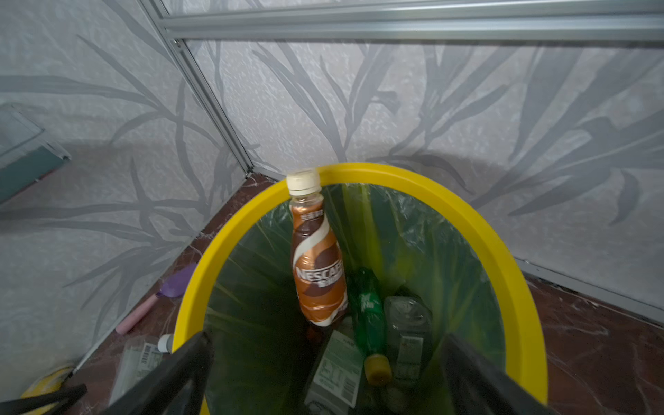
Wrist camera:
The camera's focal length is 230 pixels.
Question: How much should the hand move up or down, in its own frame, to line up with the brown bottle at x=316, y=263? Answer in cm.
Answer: Move 5.3 centimetres down.

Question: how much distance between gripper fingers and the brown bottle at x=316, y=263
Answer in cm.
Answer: Roughly 12.5 centimetres.

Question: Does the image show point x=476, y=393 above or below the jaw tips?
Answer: In the image, point x=476, y=393 is below the jaw tips.

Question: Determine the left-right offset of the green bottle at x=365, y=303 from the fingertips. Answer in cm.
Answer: Approximately 5.6 centimetres to the right.

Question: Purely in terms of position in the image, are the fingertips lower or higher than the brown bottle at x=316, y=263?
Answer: In the image, the fingertips appear lower than the brown bottle at x=316, y=263.

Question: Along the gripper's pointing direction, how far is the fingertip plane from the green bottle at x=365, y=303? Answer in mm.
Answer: About 178 millimetres, forward only.

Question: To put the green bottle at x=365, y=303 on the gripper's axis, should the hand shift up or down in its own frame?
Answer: Go down.

